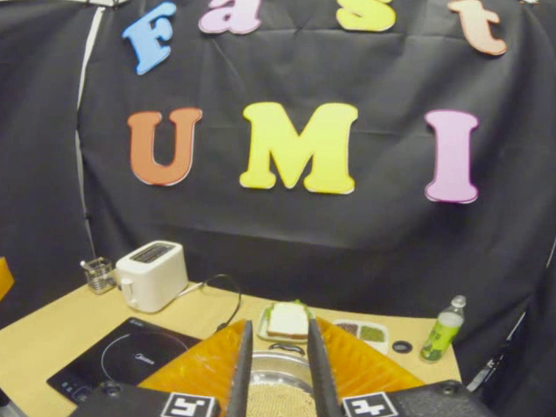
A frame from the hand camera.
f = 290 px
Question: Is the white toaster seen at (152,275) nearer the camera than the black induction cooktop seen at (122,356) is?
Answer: nope

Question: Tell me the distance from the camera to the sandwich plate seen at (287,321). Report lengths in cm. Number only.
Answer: 65.0

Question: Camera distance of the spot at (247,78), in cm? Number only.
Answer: 78.3

